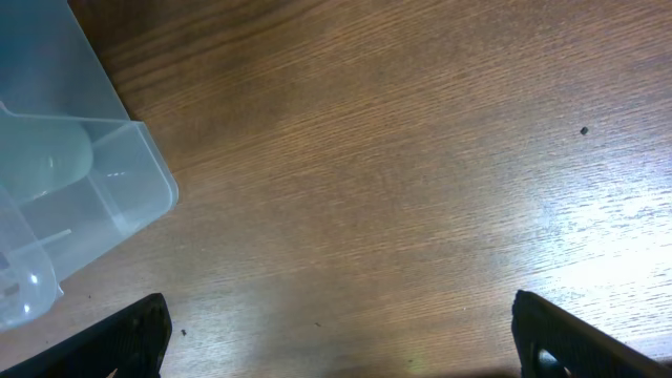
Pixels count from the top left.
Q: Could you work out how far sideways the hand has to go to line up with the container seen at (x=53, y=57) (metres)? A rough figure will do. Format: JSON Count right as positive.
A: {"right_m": -0.23}
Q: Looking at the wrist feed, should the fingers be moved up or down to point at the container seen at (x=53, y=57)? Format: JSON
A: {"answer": "up"}
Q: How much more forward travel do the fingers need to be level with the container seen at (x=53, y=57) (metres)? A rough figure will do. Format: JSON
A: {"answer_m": 0.22}
